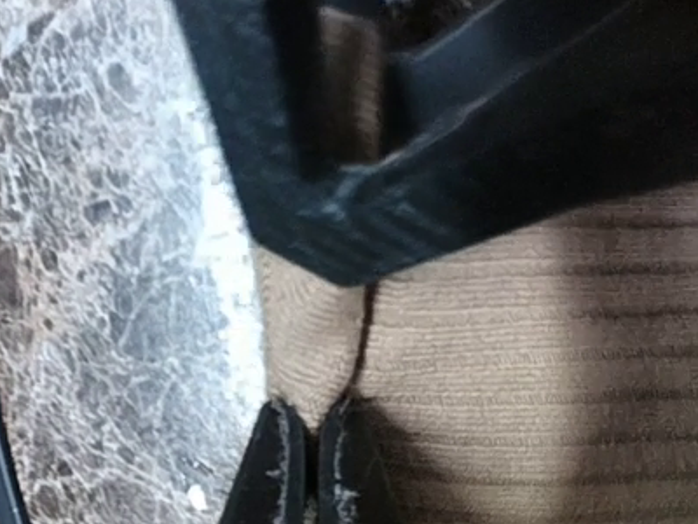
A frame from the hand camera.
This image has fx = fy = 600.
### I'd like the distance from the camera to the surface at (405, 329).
I'd say 8.9 centimetres.

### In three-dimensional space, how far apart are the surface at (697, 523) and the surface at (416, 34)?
Roughly 9.5 centimetres.

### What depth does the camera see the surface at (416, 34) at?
Roughly 8.8 centimetres.

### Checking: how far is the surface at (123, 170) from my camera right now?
Its depth is about 9.6 centimetres.

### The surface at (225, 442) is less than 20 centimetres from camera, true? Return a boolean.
true

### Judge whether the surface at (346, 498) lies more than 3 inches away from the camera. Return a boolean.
false

